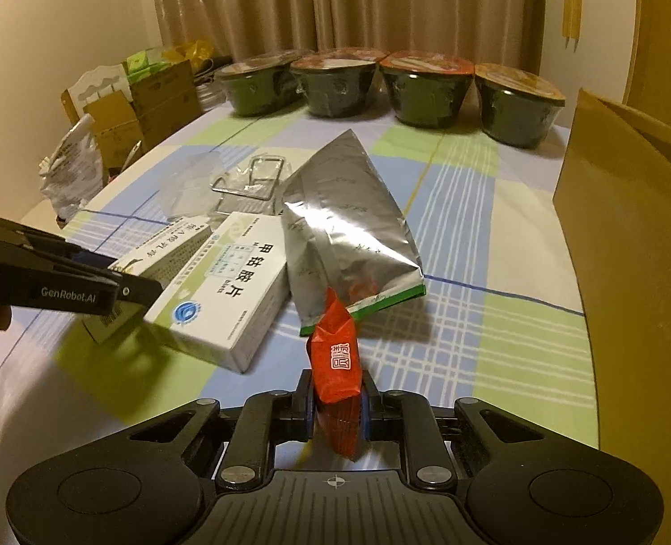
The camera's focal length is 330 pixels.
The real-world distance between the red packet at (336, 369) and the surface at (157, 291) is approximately 0.15 m.
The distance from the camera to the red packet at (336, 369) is 0.12 m.
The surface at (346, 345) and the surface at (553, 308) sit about 0.17 m from each other.
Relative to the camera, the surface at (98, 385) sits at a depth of 0.18 m.
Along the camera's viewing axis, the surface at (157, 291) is 0.20 m out.
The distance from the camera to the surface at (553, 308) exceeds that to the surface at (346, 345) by 0.07 m.
